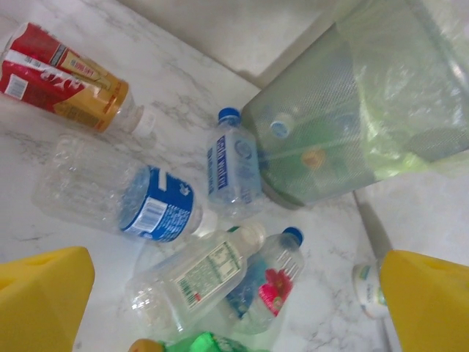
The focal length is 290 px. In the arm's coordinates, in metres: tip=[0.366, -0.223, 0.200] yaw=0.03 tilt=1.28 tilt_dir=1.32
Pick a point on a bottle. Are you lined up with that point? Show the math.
Bottle: at (235, 191)
Where the gripper would land if it went straight down: (61, 328)
Gap right in the image ≈ 0.122 m
Gap up in the image ≈ 0.152 m
Image right, in the arm's axes = (cos(yaw), sin(yaw)) = (cos(0.03), sin(0.03)) = (1.000, 0.030)
Image up, in the arm's axes = (-sin(yaw), cos(yaw)) = (-0.030, 1.000)
Move = gap right × image right + gap up × image up = 0.122 × (1.000, 0.030) + 0.152 × (-0.030, 1.000) = (0.117, 0.156) m
Target = tip + move = (0.366, -0.223) + (0.117, 0.156) = (0.483, -0.067) m
Length of the move = √(0.117² + 0.156²) = 0.195 m
Lined up (within 0.02 m)? 0.195 ≥ 0.02, so no
